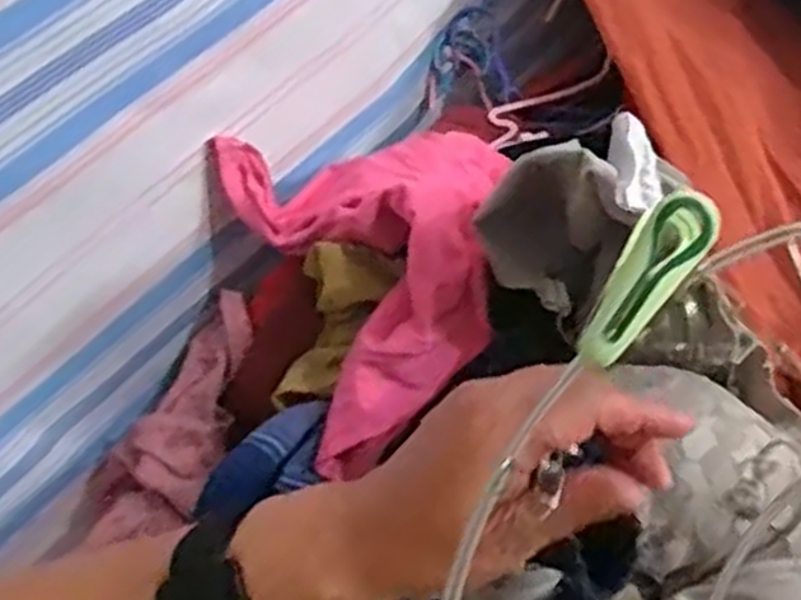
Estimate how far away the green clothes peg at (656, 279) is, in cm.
30.1
